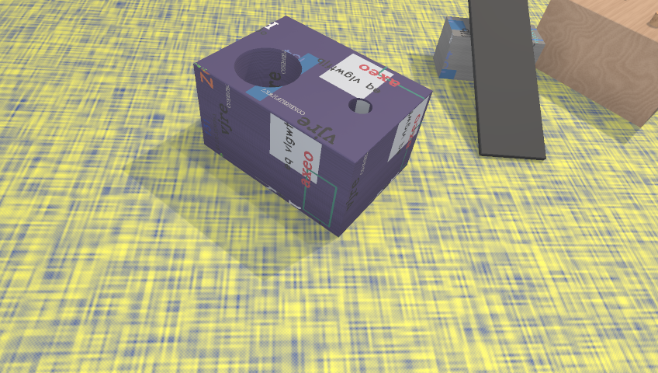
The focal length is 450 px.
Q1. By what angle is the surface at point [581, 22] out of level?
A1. 90°.

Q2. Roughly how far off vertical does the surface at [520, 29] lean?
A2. 66°.

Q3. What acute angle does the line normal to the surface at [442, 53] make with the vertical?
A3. 90°.

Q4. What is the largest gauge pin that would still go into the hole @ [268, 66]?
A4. 1.7 in.

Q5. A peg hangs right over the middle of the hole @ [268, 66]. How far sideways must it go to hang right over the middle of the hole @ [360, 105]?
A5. 2.6 in.

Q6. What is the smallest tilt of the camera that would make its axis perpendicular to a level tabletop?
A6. 41°.

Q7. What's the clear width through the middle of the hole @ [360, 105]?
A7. 0.6 in.

